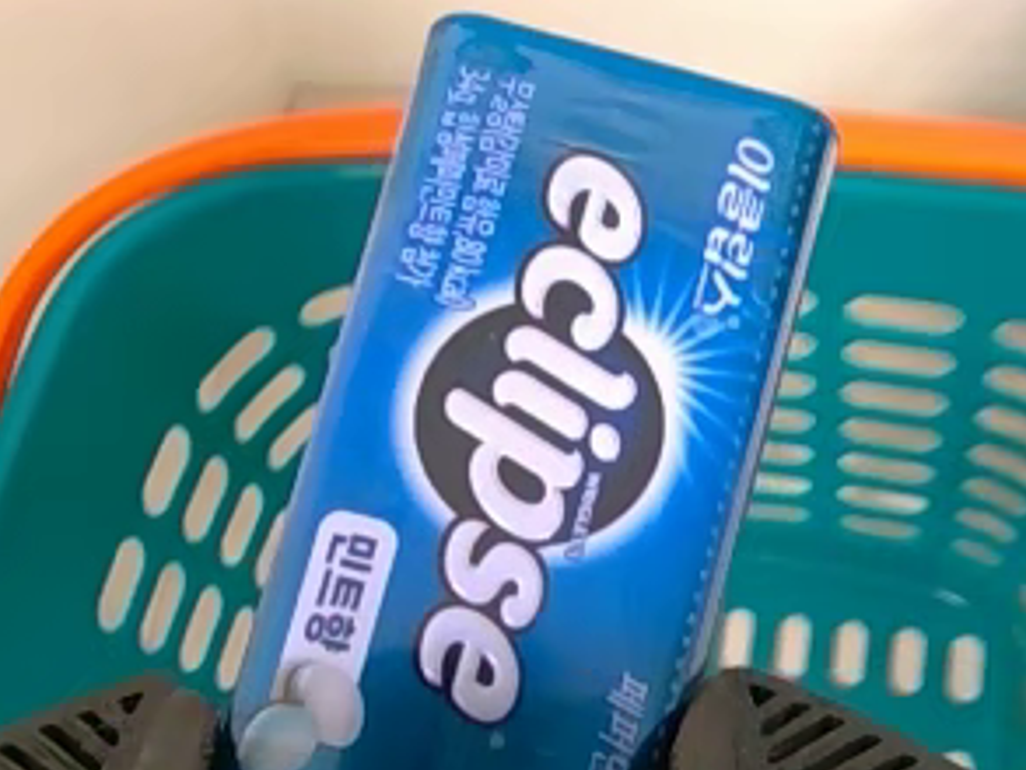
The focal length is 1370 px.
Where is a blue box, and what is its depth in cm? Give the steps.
Position in the image: (484, 614)
Edges: (317, 423), (732, 527)
Apparent size = √((732 − 317)² + (527 − 423)²) = 428 px
Real size ≈ 3.7 cm
Depth = focal length × real size / apparent size = 1370 × 3.7 / 428 = 11.8 cm
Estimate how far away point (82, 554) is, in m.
0.30
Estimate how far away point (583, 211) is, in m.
0.12
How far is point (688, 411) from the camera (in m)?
0.12
